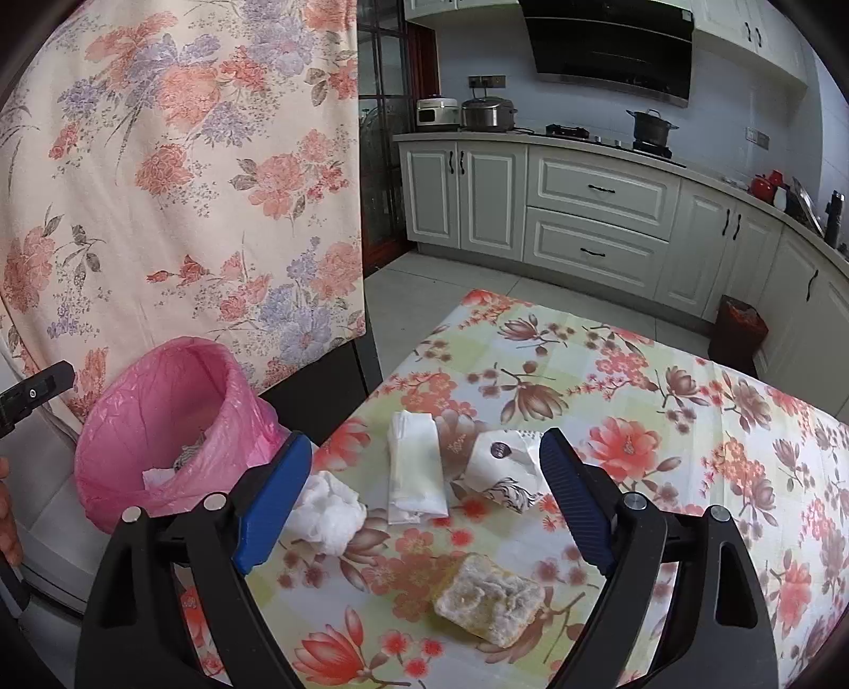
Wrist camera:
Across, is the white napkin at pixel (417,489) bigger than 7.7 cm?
no
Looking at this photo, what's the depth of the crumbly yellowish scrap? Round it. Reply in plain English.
I'd estimate 16 cm.
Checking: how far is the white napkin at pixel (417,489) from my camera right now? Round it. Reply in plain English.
It's about 23 cm away.
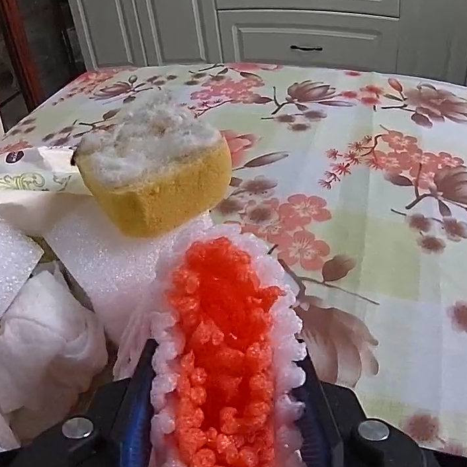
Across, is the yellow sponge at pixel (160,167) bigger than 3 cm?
yes
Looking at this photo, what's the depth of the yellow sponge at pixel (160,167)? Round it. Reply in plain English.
I'd estimate 15 cm.
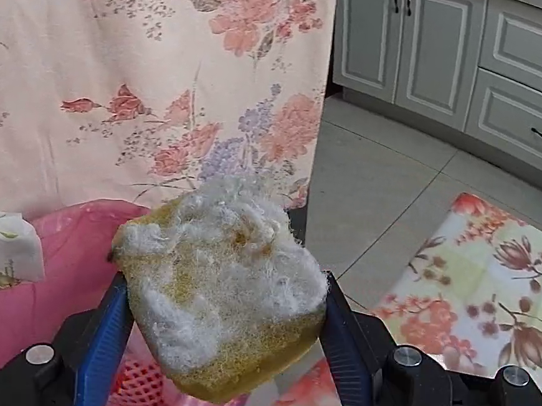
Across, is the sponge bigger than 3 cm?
yes
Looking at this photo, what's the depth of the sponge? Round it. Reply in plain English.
I'd estimate 10 cm.
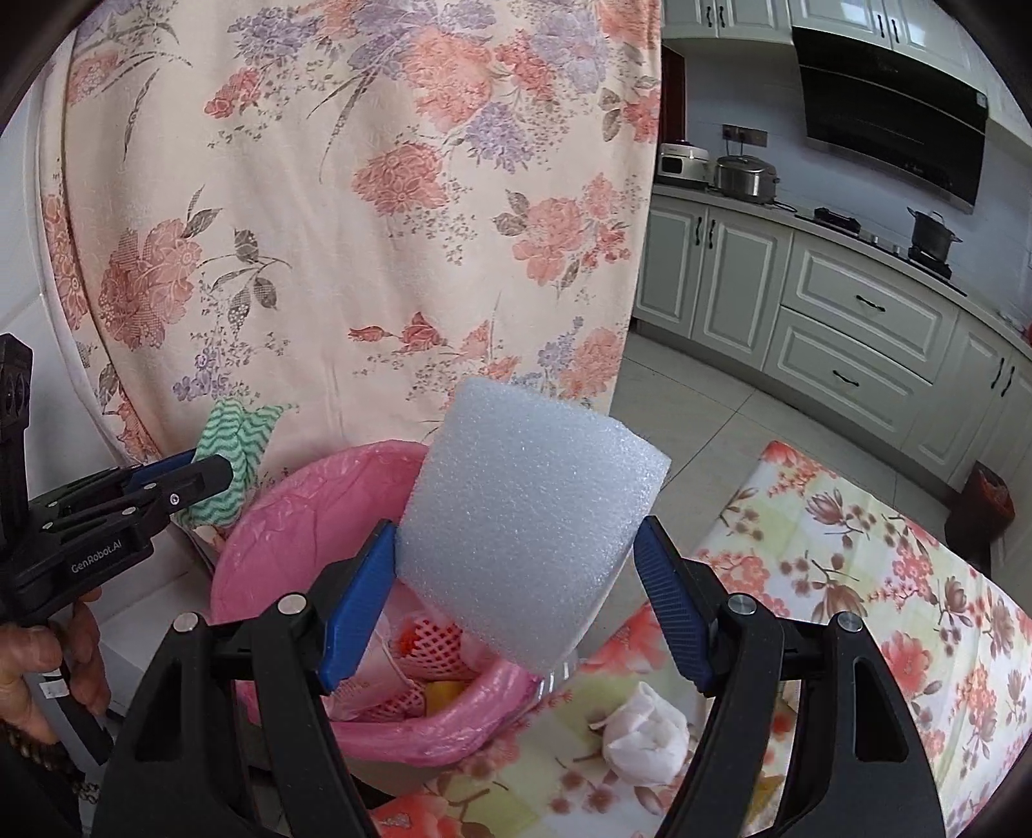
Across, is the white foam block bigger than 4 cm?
yes
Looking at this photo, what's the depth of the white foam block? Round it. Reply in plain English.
I'd estimate 10 cm.
